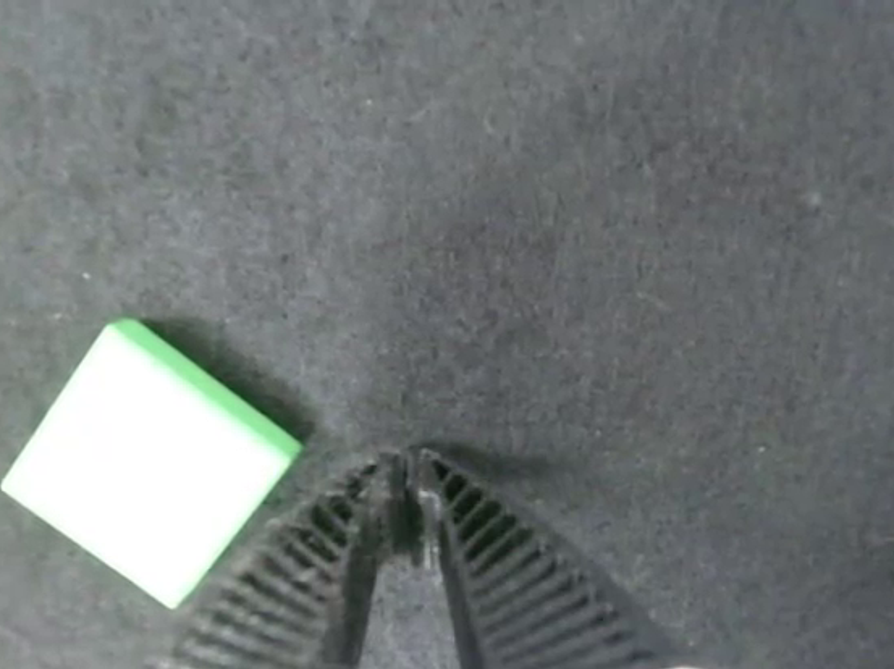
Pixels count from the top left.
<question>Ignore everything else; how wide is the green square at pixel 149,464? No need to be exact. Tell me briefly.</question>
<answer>Edge to edge, the green square at pixel 149,464 spans 3 centimeters.</answer>
